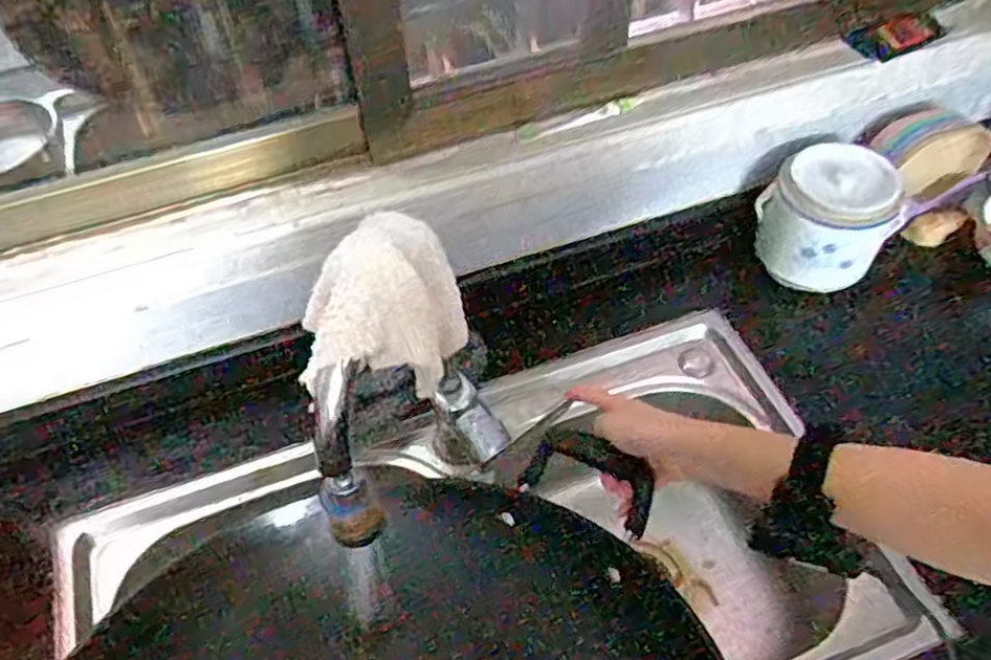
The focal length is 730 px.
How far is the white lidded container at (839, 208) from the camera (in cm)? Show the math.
Opposite edges: (756, 221), (905, 221)
Real size ~ 17.1 cm
Size in pixels = 905 - 756 = 149 px
Distance = focal length * real size / size in pixels = 730 * 17.1 / 149 = 83.8 cm
